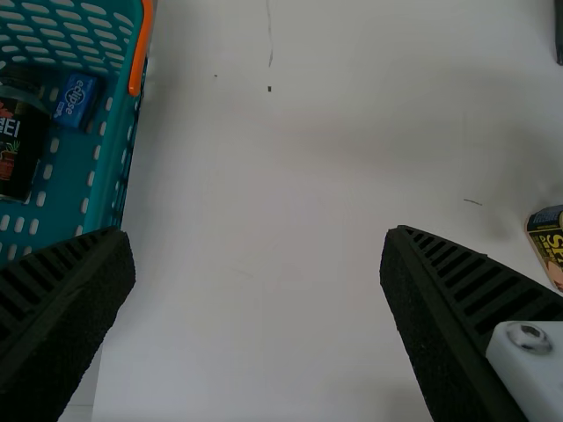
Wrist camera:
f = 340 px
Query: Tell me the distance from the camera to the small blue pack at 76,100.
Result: 0.441m
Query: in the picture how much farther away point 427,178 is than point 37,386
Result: 0.311m
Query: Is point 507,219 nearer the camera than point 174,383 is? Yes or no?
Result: no
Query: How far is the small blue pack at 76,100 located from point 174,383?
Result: 0.367m
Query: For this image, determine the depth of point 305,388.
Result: 0.329m
